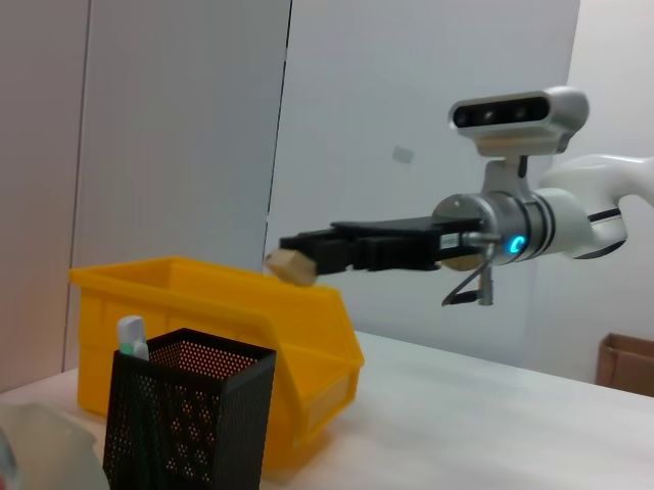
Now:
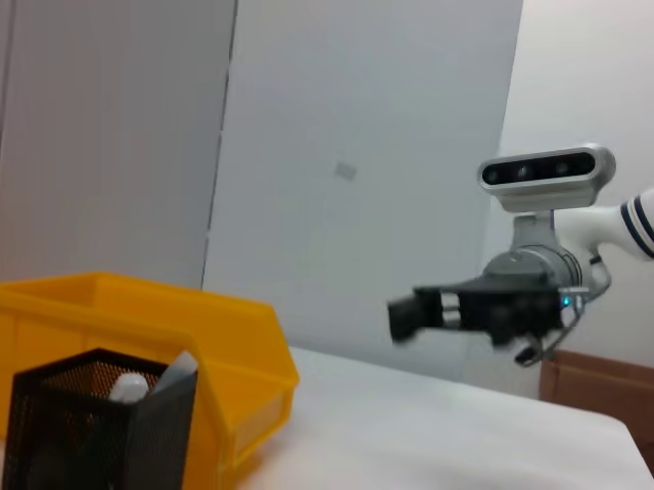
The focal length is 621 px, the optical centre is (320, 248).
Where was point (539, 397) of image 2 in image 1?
[593, 381]
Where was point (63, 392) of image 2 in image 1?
[159, 368]
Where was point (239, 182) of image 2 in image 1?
[298, 168]
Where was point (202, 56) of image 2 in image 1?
[264, 46]
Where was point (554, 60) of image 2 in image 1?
[615, 37]
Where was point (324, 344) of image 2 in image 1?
[382, 327]
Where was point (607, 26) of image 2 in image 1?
out of view
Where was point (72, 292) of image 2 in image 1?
[149, 276]
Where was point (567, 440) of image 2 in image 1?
[632, 425]
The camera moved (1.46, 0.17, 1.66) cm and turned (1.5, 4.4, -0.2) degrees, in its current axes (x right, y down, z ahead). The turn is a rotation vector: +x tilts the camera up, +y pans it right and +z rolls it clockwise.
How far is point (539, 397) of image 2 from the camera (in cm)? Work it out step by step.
Same point in image 1: (593, 381)
Lens distortion: small
Without the rotation = (593, 381) rotated by (-1.5, -4.4, 0.2) degrees = (539, 395)
Disparity in y = 395 - 397 = -2 px, too small to triangulate
Depth by eye ≈ 251.1 cm
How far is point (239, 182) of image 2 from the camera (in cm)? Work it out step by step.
Same point in image 1: (298, 168)
Lens distortion: small
Without the rotation = (298, 168) rotated by (-1.5, -4.4, 0.2) degrees = (250, 184)
Disparity in x = 250 - 239 = 11 px
Pixels from centre = 250 - 320 = -70 px
Depth = (focal length × move right - pixels from centre × move ahead) / disparity = (621 × 1.46 - (-70) × 1.66) / 11 = (906.66 - (-116.2)) / 11 = 1022.86 / 11 = 93.0 cm
